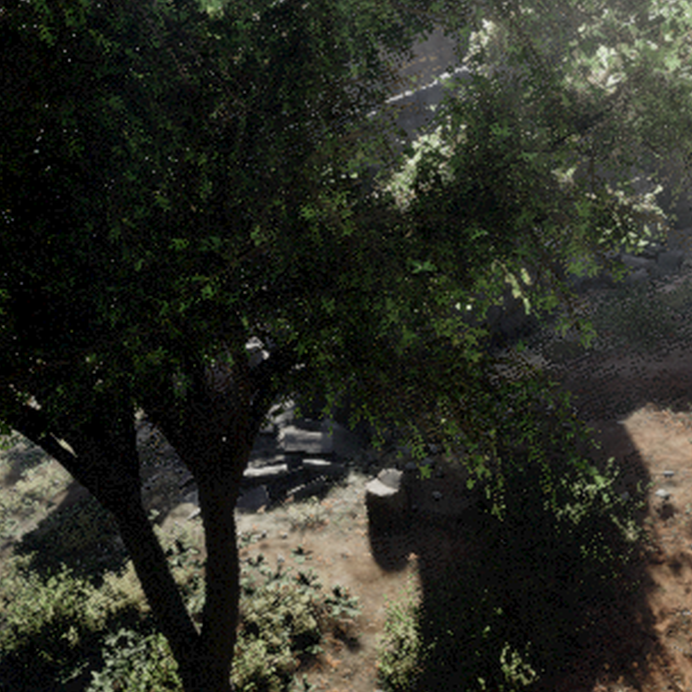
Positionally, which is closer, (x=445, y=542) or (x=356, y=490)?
(x=445, y=542)

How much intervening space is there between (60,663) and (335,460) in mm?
4668

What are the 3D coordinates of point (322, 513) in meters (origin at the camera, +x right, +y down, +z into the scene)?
(-0.38, 2.11, 9.85)

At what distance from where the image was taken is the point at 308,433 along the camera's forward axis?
1134 cm

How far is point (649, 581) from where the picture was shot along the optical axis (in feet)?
26.7

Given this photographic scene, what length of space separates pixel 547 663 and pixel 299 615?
8.13 ft

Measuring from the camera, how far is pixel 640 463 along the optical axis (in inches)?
374

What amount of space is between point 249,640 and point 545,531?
10.9ft

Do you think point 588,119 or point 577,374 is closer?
point 588,119

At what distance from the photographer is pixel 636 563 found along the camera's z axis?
836 centimetres

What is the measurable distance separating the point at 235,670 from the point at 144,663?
3.82 ft

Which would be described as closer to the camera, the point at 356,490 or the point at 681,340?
the point at 356,490

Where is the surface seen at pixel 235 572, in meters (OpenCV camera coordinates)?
(-0.96, 1.83, 6.22)

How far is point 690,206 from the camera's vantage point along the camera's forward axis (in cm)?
2114

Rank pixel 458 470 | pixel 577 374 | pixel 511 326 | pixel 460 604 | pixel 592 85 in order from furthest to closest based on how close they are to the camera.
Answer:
pixel 511 326, pixel 577 374, pixel 458 470, pixel 460 604, pixel 592 85

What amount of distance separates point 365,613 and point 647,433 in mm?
4296

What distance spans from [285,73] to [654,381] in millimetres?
8934

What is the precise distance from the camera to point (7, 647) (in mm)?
8085

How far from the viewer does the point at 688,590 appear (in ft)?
26.1

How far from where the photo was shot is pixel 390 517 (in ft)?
30.9

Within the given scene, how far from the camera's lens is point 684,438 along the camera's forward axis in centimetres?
974

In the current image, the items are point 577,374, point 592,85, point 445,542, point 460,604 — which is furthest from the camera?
point 577,374

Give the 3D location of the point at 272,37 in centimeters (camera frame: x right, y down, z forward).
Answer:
(-37, -151, 337)
